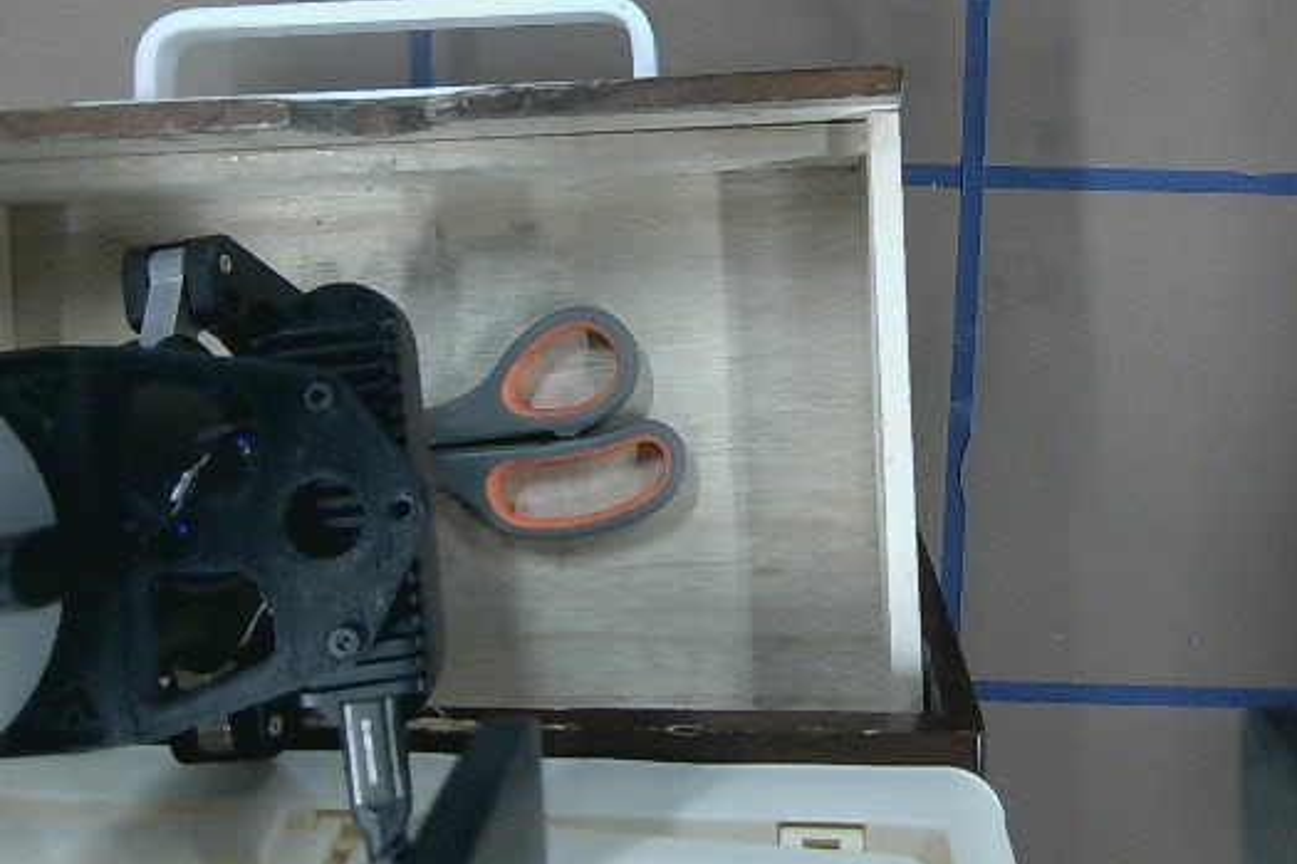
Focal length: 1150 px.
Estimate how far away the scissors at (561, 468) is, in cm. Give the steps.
True size ≈ 6.9 cm
Opposite edges: (508, 350), (590, 533)
Size in the image = √((590 − 508)² + (533 − 350)²) = 201 px
Depth = focal length × true size / size in the image = 1150 × 6.9 / 201 = 39.5 cm
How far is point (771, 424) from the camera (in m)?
0.403
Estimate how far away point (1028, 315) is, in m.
0.515
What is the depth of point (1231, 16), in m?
0.500
